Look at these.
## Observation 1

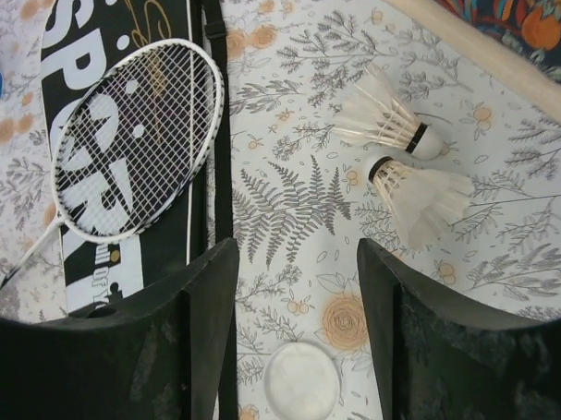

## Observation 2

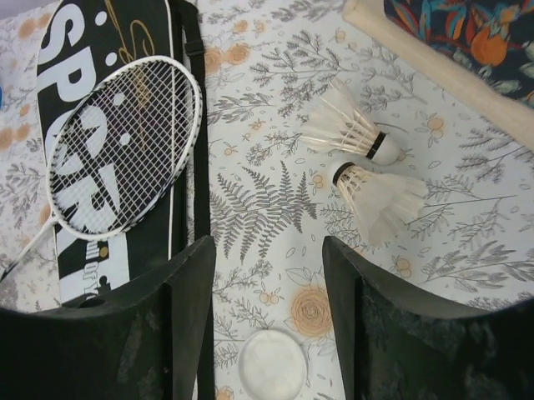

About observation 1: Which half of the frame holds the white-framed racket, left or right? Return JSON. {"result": "left"}
